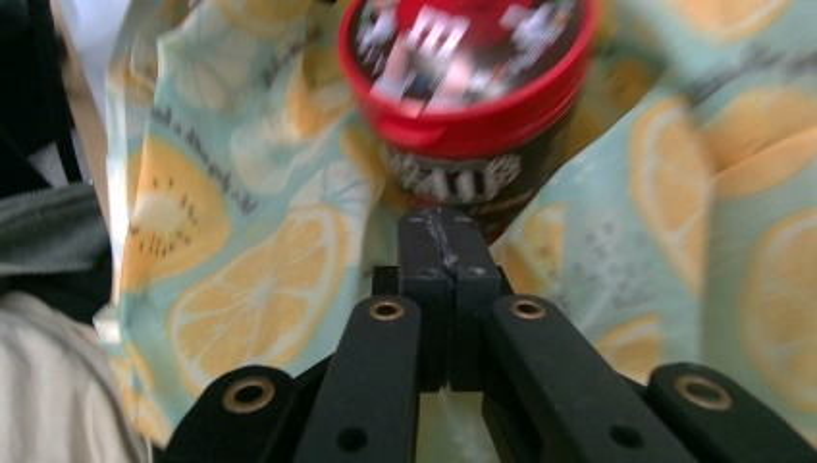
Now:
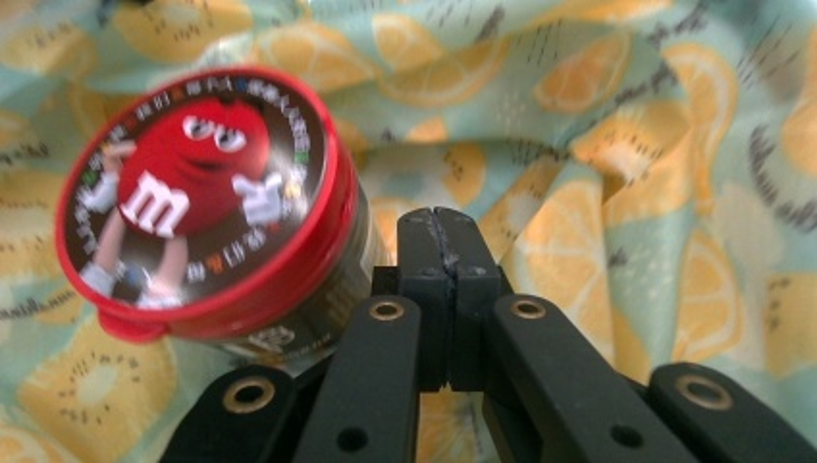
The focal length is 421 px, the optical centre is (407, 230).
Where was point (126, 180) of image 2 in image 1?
[401, 18]
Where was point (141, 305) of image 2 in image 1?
[427, 103]
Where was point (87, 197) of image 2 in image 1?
[368, 32]
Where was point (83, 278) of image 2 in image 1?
[375, 87]
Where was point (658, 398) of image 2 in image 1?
on the gripper
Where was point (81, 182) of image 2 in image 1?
[359, 23]
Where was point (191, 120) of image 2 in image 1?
out of view
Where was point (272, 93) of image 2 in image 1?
out of view
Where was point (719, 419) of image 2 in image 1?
on the gripper
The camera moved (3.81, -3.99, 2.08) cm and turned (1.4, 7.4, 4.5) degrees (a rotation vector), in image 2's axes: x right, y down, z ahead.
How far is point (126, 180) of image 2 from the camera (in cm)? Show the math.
Match in image 1: (401, 18)
Lens distortion: small
With the camera's turn undone = (401, 18) rotated by (-1.4, -7.4, -4.5) degrees = (330, 31)
Disparity in x = 330 − 126 = 204 px
Pixels from centre = 330 − 407 = -77 px
Depth = (focal length × move right − pixels from centre × move ahead) / disparity = (421 × 3.81 − (-77) × 2.08) / 204 = (1604.01 − (-160.16)) / 204 = 1764.17 / 204 = 8.6 cm
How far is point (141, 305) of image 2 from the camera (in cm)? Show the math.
Match in image 1: (427, 103)
Lens distortion: small
With the camera's turn undone = (427, 103) rotated by (-1.4, -7.4, -4.5) degrees = (363, 115)
Disparity in x = 363 − 141 = 222 px
Pixels from centre = 363 − 407 = -44 px
Depth = (focal length × move right − pixels from centre × move ahead) / disparity = (421 × 3.81 − (-44) × 2.08) / 222 = (1604.01 − (-91.52)) / 222 = 1695.53 / 222 = 7.6 cm
